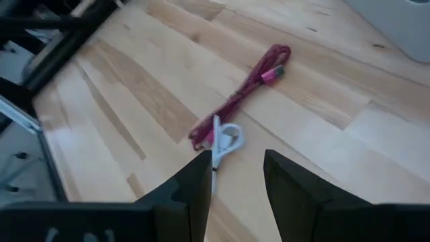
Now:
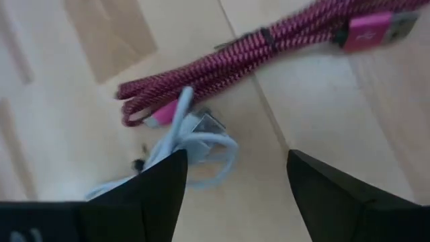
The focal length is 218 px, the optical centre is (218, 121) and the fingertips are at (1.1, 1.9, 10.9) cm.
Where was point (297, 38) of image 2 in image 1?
[248, 88]
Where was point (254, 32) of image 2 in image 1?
[233, 93]
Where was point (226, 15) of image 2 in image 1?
[217, 92]
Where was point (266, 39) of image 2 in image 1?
[237, 93]
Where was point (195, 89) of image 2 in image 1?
[219, 116]
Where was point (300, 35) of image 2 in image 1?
[249, 87]
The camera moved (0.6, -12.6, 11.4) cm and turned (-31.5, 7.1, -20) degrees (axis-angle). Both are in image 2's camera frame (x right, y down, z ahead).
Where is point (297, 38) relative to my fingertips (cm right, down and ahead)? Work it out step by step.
Same point in image 1: (248, 88)
Lens distortion: small
Without the rotation = (248, 88) rotated by (31.5, -7.1, 20) degrees = (262, -45)
Parallax in y = -45 - 38 = -83 px
Pixels from centre = -45 - 121 = -166 px
Depth = (focal length * move down - pixels from centre * move ahead) / parallax = (218 * (-12.6) - (-166) * 11.4) / (-83) = (-2746.8 - (-1892.4)) / (-83) = -854.4 / (-83) = 10.3 cm
Right of the camera = (x - centre x) * depth / focal length = (297 - 218) * 10.3 / 218 = 3.7 cm
Down from the camera = (y - centre y) * depth / focal length = (38 - 121) * 10.3 / 218 = -3.9 cm
Offset = (right, down, depth) - fingertips = (3.7, -3.9, 10.3) - (1.1, 1.9, 10.9) = (2.6, -5.8, -0.6) cm
If I closed now, would that point be between the fingertips? no
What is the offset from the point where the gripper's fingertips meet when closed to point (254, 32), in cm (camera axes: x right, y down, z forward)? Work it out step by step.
Same point in image 1: (233, 93)
Lens distortion: small
Without the rotation = (233, 93) rotated by (31.5, -7.1, 20) degrees = (242, -46)
Parallax in y = -46 - 32 = -78 px
Pixels from centre = -46 - 121 = -167 px
Depth = (focal length * move down - pixels from centre * move ahead) / parallax = (218 * (-12.6) - (-167) * 11.4) / (-78) = (-2746.8 - (-1903.8)) / (-78) = -843 / (-78) = 10.8 cm
Right of the camera = (x - centre x) * depth / focal length = (254 - 218) * 10.8 / 218 = 1.8 cm
Down from the camera = (y - centre y) * depth / focal length = (32 - 121) * 10.8 / 218 = -4.4 cm
Offset = (right, down, depth) - fingertips = (1.8, -4.4, 10.8) - (1.1, 1.9, 10.9) = (0.7, -6.3, -0.1) cm
If I closed now, would that point be between the fingertips? no
